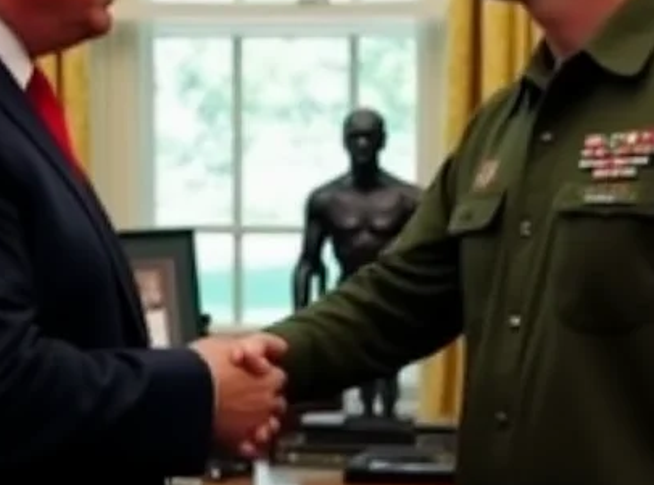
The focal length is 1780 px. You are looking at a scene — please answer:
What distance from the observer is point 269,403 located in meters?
1.77

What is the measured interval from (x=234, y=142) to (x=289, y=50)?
301 mm

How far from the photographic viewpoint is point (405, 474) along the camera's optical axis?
3269mm

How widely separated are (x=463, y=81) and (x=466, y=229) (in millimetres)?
2792

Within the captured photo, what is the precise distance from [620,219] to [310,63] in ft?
11.4

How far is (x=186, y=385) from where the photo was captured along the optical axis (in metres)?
1.61

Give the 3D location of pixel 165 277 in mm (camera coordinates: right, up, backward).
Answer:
(-330, -72, -3626)

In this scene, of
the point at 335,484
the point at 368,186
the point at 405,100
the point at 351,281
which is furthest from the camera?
the point at 405,100

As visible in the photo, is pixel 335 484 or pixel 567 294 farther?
pixel 335 484

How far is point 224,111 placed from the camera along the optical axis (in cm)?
502

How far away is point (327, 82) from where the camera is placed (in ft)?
16.4

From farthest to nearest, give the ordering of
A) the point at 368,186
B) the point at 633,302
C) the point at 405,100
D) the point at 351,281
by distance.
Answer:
the point at 405,100, the point at 368,186, the point at 351,281, the point at 633,302

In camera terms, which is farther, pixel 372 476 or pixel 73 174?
pixel 372 476

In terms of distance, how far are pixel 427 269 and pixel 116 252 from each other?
18.2 inches

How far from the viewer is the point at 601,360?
1.56m

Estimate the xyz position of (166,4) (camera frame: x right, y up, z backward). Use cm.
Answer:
(-45, 66, -494)

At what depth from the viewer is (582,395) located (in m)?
1.57

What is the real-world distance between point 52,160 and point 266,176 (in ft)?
11.2

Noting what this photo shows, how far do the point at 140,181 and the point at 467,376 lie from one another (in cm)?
334

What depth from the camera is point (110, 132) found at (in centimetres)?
498

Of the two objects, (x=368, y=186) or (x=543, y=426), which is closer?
(x=543, y=426)

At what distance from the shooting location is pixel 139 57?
16.3ft

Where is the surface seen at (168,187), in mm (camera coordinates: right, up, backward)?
(-451, 156, -5053)
